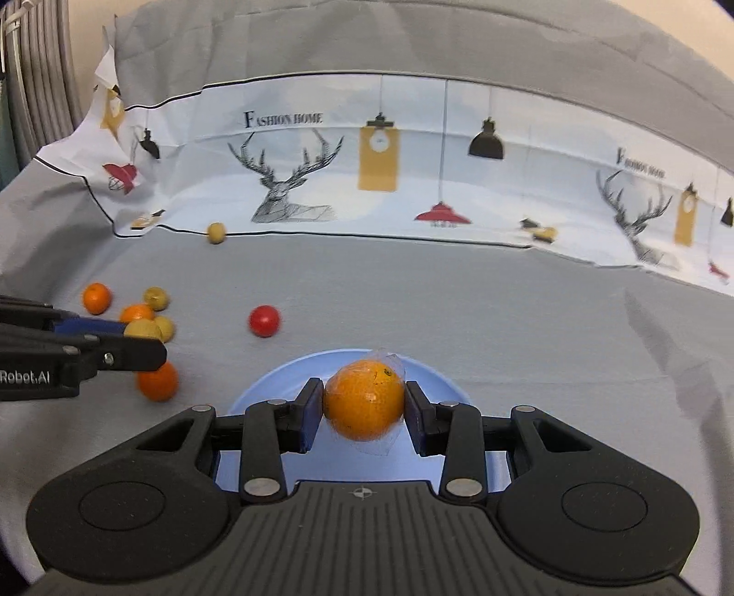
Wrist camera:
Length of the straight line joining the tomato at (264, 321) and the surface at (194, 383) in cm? 9.1 centimeters
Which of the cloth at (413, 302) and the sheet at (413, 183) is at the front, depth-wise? the cloth
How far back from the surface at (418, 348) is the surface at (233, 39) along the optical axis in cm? 7.6 centimeters
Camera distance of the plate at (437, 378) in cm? 26.6 centimeters
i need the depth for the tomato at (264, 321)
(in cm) 31.7 centimeters
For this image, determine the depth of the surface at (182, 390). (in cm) 27.8 centimeters
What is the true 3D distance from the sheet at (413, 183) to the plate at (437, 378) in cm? 35.2 centimeters
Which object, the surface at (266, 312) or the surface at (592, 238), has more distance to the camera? the surface at (592, 238)
